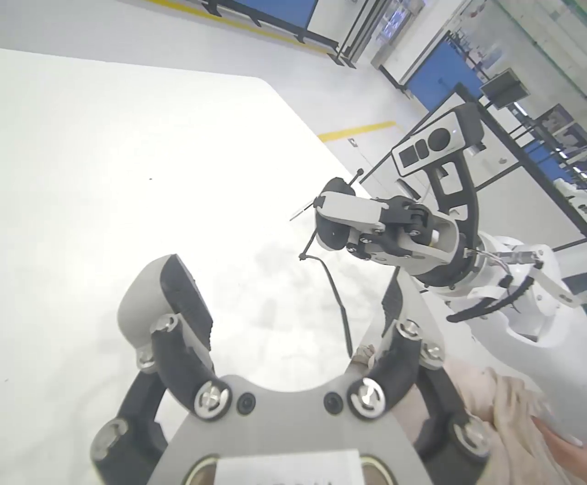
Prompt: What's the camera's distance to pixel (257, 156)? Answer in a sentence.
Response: From the lens, pixel (257, 156) is about 0.381 m away.

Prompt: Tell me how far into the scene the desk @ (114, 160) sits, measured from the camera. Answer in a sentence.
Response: From the viewpoint of this photo, the desk @ (114, 160) is 0.254 m away.

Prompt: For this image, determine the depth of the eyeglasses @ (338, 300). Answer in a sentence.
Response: Seen from the camera, the eyeglasses @ (338, 300) lies at a depth of 0.319 m.

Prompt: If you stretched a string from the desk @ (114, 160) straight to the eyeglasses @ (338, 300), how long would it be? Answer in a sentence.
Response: Measured point to point, the desk @ (114, 160) and the eyeglasses @ (338, 300) are 0.354 m apart.

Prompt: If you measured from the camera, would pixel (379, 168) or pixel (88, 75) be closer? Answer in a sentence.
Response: Between pixel (379, 168) and pixel (88, 75), the one more in the foreground is pixel (88, 75).

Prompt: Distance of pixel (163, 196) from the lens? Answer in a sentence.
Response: The distance from the camera to pixel (163, 196) is 0.264 m.

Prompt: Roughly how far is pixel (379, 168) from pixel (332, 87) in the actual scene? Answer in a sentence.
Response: The 3D distance between pixel (379, 168) and pixel (332, 87) comes to 1.786 m.

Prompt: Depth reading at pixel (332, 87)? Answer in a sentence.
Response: The depth of pixel (332, 87) is 2.125 m.

